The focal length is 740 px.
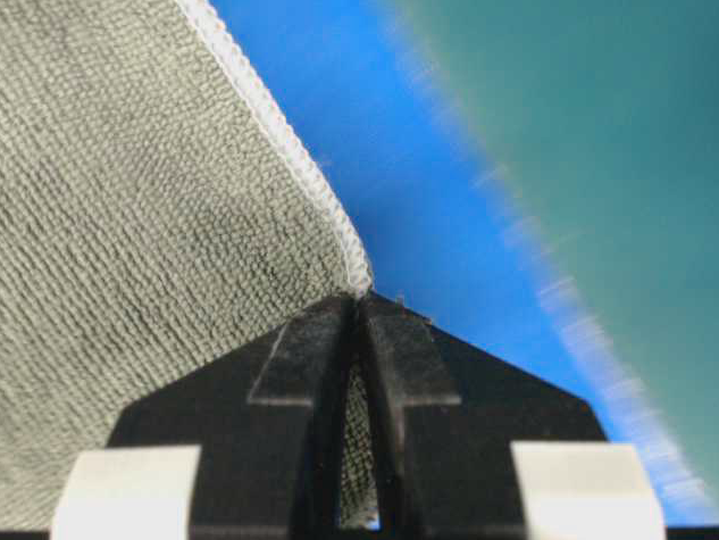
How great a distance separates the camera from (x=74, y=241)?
16.2cm

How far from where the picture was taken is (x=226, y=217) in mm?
163

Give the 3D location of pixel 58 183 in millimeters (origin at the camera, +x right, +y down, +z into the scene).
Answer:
(-66, -19, 163)

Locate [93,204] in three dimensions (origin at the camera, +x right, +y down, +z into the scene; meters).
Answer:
(-0.058, -0.015, 0.163)

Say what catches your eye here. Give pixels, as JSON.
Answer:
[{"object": "pale stitched hem", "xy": [281, 139]}]

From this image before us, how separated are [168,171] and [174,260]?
0.065ft

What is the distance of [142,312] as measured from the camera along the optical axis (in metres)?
0.162

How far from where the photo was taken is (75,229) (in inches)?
6.39

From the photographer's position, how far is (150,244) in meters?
0.162

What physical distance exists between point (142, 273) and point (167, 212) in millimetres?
15

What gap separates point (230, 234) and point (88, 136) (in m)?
0.038

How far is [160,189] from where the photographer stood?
16.3 cm

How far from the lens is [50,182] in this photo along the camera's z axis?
16.3cm

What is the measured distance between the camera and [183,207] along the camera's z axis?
0.163 meters
